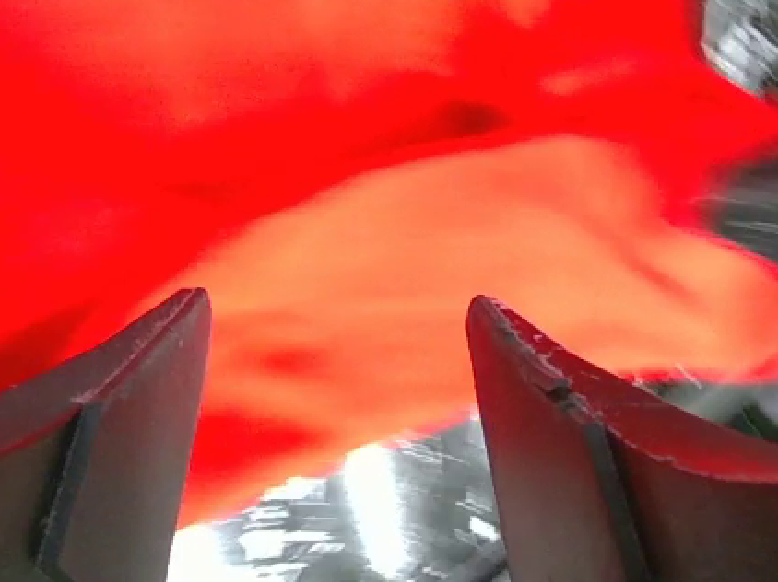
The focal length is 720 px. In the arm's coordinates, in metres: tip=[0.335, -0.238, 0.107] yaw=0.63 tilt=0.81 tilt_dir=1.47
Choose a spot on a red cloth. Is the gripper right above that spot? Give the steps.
Red cloth: pixel (89, 19)
Going straight down, the gripper lands at: (180, 213)
Error right in the picture ≈ -0.019 m
Error up in the picture ≈ 0.056 m
Picture right, in the arm's axes = (cos(yaw), sin(yaw)) = (cos(0.63), sin(0.63)) = (0.808, 0.589)
Picture up, in the arm's axes = (-sin(yaw), cos(yaw)) = (-0.589, 0.808)
Move = error right × picture right + error up × picture up = -0.019 × (0.808, 0.589) + 0.056 × (-0.589, 0.808) = (-0.048, 0.034) m
New position = tip + move = (0.335, -0.238) + (-0.048, 0.034) = (0.287, -0.204) m
Distance to move = √((-0.048)² + 0.034²) = 0.059 m
Lined up (within 0.02 m)? 0.059 ≥ 0.02, so no
